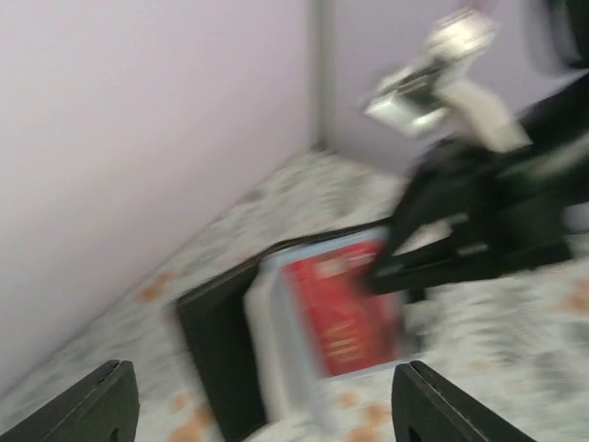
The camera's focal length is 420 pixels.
Taken left-right from the claw, the red credit card at pixel x=352, y=323 is located 0.05 meters right.
To be level with the red credit card at pixel x=352, y=323, the gripper must still advance 0.14 meters.
